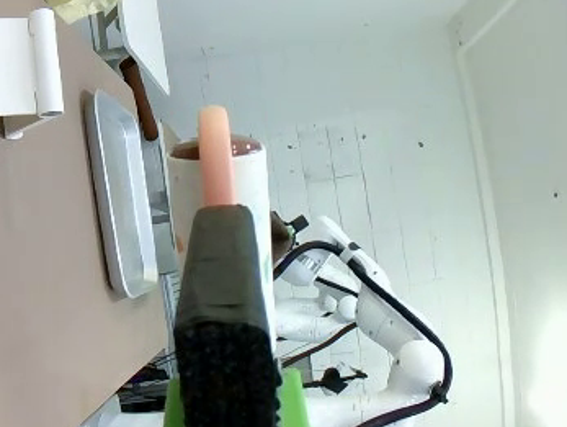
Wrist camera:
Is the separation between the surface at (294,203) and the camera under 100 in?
No
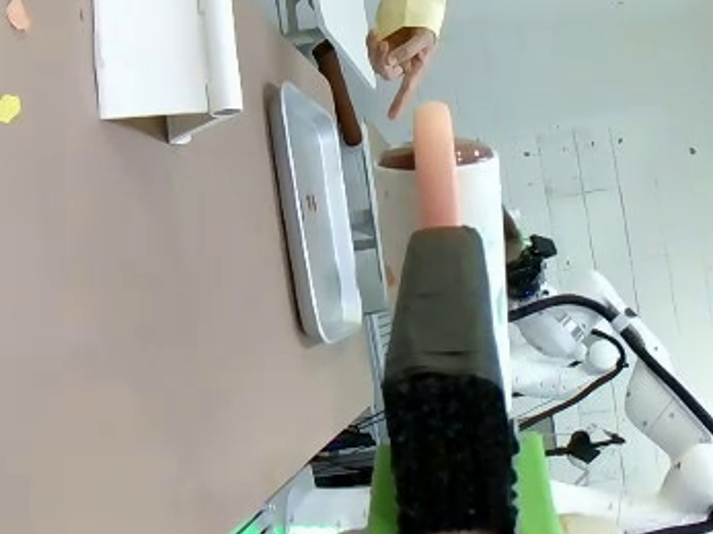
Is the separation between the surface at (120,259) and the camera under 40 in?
Yes
